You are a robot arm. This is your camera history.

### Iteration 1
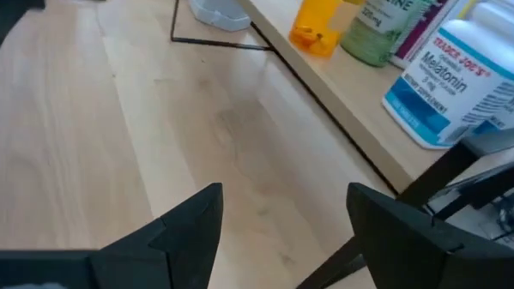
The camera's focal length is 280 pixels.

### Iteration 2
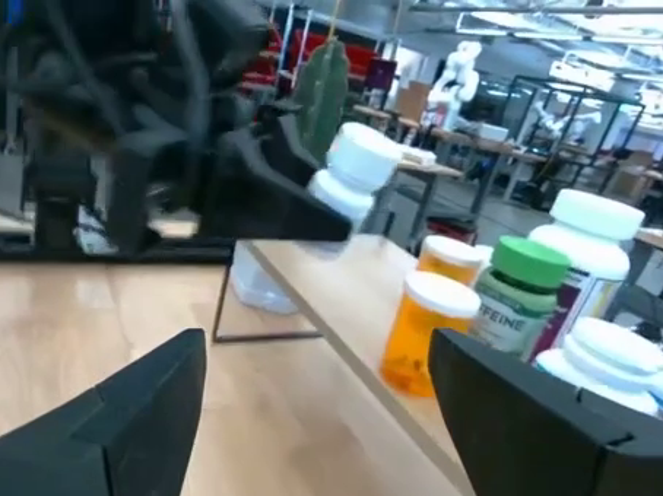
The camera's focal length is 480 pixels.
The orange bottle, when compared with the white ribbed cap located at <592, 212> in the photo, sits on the left.
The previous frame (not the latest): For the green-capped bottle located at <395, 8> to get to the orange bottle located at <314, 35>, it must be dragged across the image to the left.
